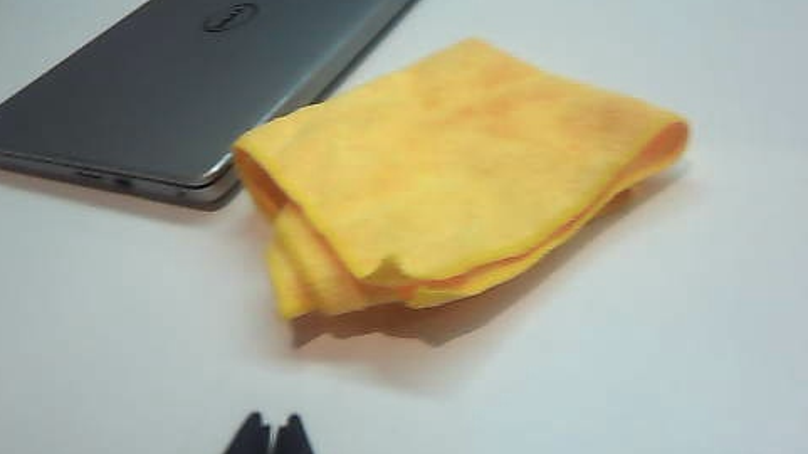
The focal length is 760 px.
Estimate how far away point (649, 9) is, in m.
0.424
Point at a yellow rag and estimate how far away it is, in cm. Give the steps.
Pixel: (417, 189)
Opposite edges: (268, 252), (632, 99)
Apparent span = √((632 - 268)² + (252 - 99)²) = 395 px
Physical span ≈ 16.4 cm
Distance from the camera = focal length · physical span / apparent span = 760 · 16.4 / 395 = 31.6 cm
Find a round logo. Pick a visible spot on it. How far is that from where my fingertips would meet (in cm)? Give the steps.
Where the fingertips would meet: pixel (275, 446), depth ≈ 9.6 cm
Round logo: pixel (224, 21), depth ≈ 53.1 cm
Forward = object depth - fingertip depth = 53.1 - 9.6 = 43.5 cm
Right of the fingertips ≈ -7.7 cm
Down from the fingertips ≈ -12.6 cm
Distance = √(forward² + right² + down²) = √(43.5² + (-7.7)² + (-12.6)²) = 45.9 cm
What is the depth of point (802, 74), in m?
0.341
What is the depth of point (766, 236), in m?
0.274
